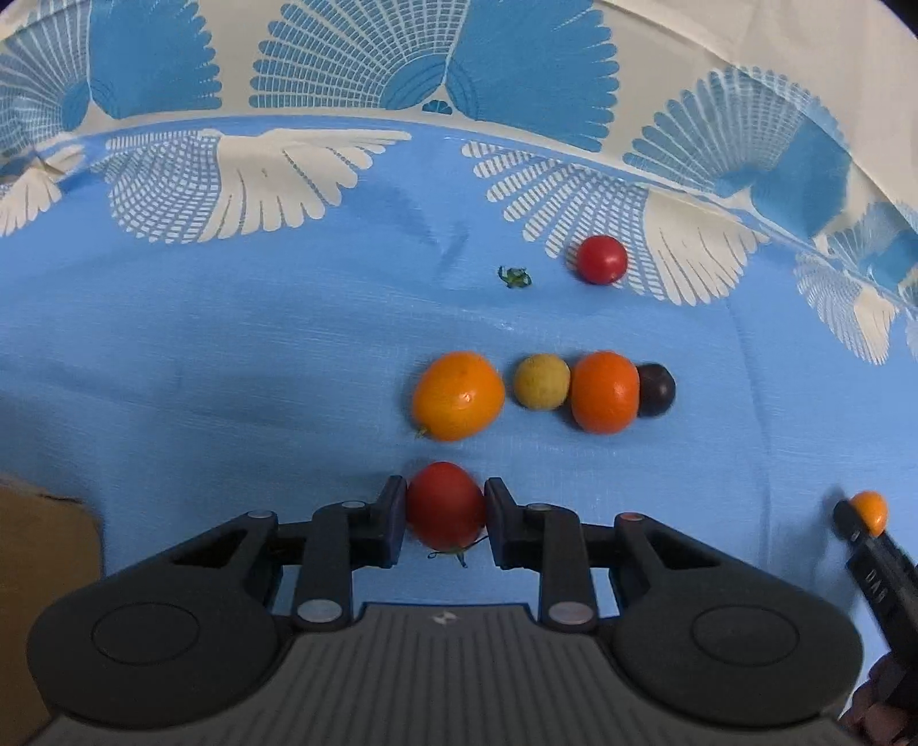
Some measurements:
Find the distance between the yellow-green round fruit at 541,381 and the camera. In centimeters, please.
Roughly 19 centimeters

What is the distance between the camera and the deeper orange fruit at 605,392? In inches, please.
Roughly 7 inches

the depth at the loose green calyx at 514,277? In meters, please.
Roughly 0.23 meters

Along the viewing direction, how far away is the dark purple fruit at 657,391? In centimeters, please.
Roughly 19 centimeters

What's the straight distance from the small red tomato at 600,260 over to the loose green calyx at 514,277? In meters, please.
Roughly 0.05 meters

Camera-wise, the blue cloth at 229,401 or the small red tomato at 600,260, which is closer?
The blue cloth

